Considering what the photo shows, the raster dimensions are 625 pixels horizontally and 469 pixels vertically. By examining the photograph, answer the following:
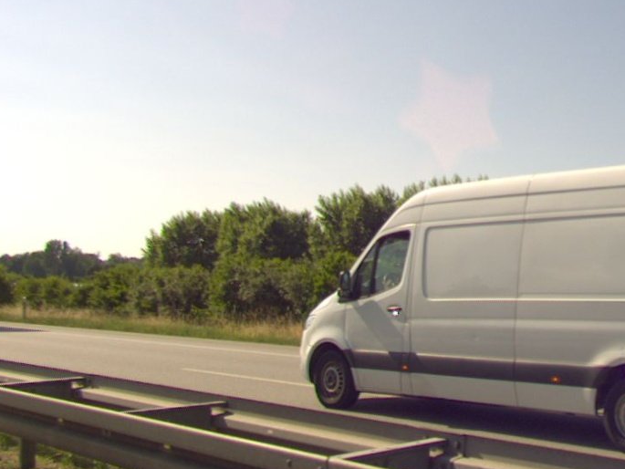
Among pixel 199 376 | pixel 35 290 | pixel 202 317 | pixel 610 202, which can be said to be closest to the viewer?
pixel 610 202

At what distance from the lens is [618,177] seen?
7.98 meters

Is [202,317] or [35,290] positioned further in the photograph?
[35,290]

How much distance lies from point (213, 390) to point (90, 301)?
159 ft

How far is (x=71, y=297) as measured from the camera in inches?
2456

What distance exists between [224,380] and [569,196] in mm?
8039

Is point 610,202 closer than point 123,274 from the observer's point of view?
Yes

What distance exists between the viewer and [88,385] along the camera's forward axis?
46.8 ft

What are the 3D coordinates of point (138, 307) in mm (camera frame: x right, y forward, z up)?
(-9669, 55980, -4163)

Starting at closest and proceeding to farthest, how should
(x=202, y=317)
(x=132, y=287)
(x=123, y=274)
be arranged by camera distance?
(x=202, y=317) < (x=132, y=287) < (x=123, y=274)

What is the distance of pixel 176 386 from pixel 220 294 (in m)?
33.2

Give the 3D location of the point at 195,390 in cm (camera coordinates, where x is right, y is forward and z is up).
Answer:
(-158, 1355, -214)

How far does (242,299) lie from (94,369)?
29036mm

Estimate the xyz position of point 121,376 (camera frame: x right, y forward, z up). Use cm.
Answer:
(-303, 1600, -227)

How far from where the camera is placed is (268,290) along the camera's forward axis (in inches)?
1790

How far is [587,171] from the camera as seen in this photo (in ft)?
26.6

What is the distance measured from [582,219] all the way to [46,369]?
1178cm

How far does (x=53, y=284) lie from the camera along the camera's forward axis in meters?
65.9

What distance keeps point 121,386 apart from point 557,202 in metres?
7.83

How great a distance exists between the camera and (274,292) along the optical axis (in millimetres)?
44789

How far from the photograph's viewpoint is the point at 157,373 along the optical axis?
16.4 metres

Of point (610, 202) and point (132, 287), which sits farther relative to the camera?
point (132, 287)

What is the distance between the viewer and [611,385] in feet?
25.2
